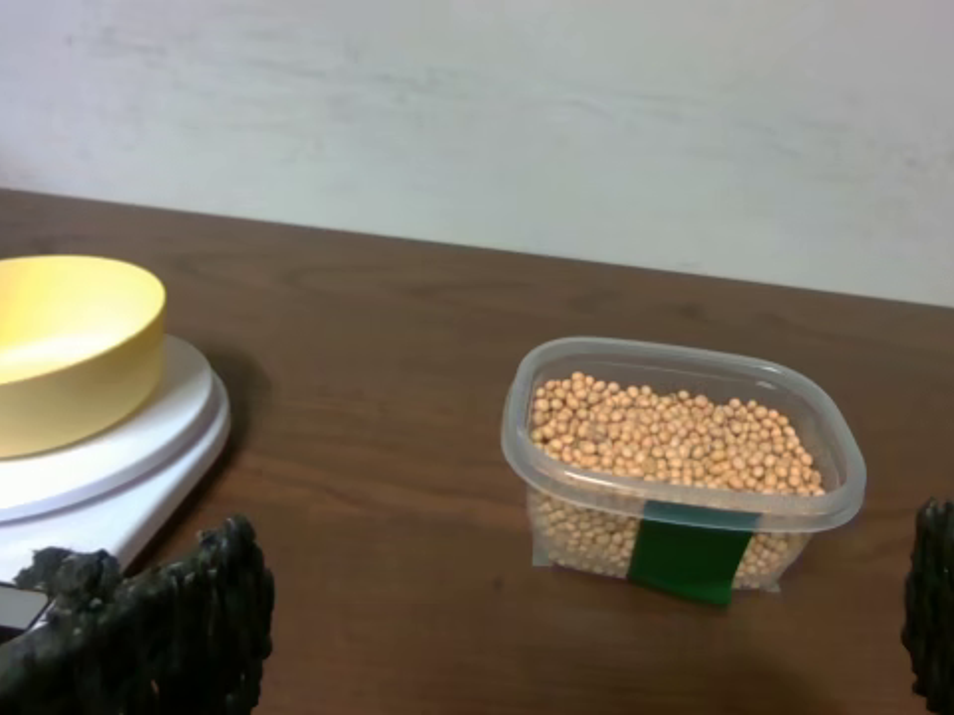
If the left half of the photo were blacked out, could you still see the part of the white scale at pixel (84, 497)?
1) yes
2) no
2
Does the pale yellow bowl at pixel (52, 316) fall inside the right half of the frame?
1) no
2) yes
1
